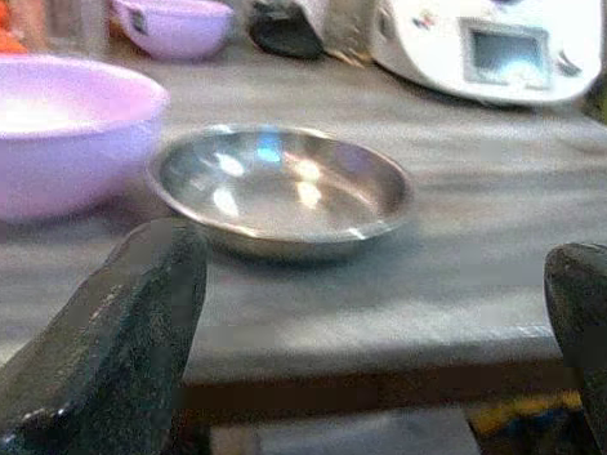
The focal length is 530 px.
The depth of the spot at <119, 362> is 7 centimetres.
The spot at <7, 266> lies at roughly 26 centimetres from the camera.
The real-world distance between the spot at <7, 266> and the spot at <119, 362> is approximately 23 centimetres.
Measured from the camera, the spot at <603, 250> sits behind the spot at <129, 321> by 2 centimetres.
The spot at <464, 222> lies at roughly 35 centimetres from the camera.
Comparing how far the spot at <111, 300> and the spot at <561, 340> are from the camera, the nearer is the spot at <111, 300>.
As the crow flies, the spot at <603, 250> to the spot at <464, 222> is 27 centimetres.
